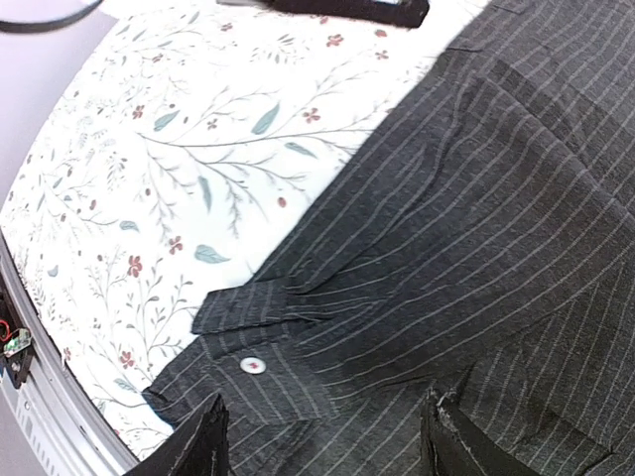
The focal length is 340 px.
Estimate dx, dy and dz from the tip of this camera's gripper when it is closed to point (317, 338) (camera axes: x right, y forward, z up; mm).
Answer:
(-3, 79, -1)

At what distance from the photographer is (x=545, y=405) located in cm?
14.0

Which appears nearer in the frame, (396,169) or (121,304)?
(396,169)

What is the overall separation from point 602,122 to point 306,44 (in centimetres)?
23.8

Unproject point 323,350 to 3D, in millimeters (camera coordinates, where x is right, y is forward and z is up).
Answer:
(2, 174, -61)

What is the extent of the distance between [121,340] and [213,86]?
233mm

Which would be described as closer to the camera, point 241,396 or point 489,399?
point 489,399

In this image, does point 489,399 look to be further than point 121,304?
No

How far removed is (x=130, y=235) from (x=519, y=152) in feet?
0.97

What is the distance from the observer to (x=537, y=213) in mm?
167

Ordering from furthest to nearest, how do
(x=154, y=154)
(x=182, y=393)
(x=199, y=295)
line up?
(x=154, y=154) > (x=199, y=295) > (x=182, y=393)

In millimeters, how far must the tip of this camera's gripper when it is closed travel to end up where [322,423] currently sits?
96

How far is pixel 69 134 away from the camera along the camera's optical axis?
0.34 m

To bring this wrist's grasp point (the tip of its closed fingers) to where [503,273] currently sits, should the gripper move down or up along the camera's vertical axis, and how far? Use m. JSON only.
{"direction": "up", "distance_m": 0.032}

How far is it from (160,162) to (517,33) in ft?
1.02

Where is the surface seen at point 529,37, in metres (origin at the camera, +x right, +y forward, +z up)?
(0.156, 0.188, 0.148)

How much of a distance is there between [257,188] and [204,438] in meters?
0.18

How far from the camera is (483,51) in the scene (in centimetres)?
19.6

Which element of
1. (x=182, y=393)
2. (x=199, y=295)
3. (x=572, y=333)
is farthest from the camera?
(x=199, y=295)

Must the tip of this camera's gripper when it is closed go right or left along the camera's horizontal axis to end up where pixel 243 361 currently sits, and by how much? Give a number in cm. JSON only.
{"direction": "left", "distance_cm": 4.1}

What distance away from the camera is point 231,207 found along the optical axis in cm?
23.5

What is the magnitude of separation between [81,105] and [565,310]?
0.53 metres

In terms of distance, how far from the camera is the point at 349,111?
0.753ft

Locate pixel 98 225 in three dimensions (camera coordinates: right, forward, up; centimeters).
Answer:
(-20.9, 27.4, 1.0)

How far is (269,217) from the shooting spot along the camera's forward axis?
0.23 meters

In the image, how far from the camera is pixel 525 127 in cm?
17.1

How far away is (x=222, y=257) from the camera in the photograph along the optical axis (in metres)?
0.23
